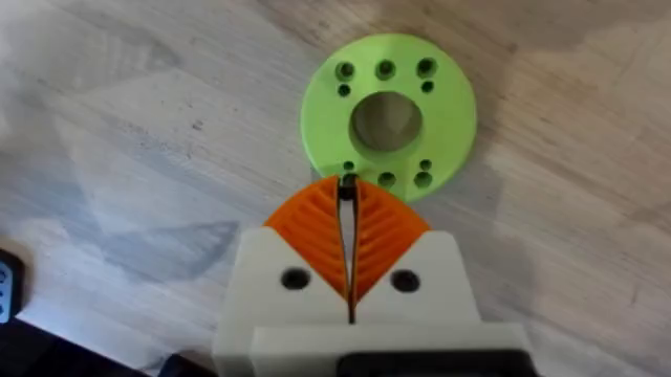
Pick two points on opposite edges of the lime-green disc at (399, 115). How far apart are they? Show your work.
Real span ≈ 8.6 cm
Edges: (309, 87), (473, 138)
Apparent span = sqrt((473 - 309)^2 + (138 - 87)^2) = 172 px
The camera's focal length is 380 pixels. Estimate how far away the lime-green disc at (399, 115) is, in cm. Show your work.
Depth = focal length * real span / apparent span = 380 * 8.6 / 172 = 19.0 cm
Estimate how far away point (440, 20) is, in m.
0.188
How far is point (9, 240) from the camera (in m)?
0.294
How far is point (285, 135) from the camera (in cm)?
22.5
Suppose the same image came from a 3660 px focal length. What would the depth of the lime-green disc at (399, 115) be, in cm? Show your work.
Depth = focal length * real span / apparent span = 3660 * 8.6 / 172 = 183.0 cm
